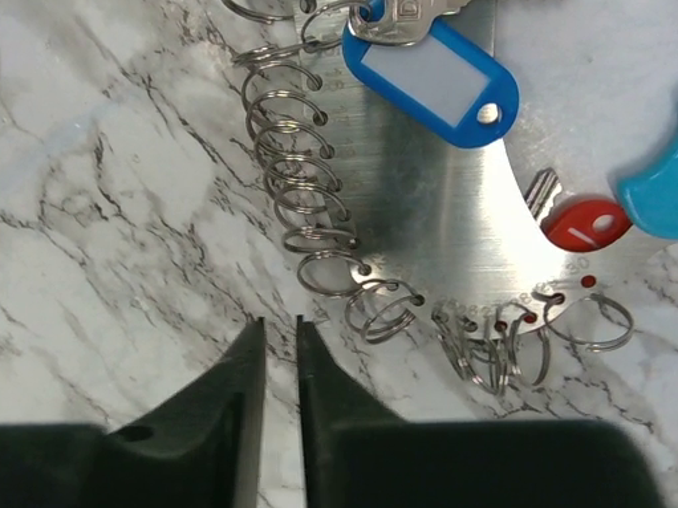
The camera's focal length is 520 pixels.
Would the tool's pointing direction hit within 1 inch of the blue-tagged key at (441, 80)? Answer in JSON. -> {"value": false}
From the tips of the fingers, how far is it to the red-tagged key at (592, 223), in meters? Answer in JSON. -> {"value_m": 0.094}
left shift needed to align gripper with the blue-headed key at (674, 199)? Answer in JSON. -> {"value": false}
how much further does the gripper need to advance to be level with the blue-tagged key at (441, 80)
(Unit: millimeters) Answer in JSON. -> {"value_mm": 38}
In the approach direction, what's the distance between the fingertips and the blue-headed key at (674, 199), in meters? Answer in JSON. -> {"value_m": 0.018}
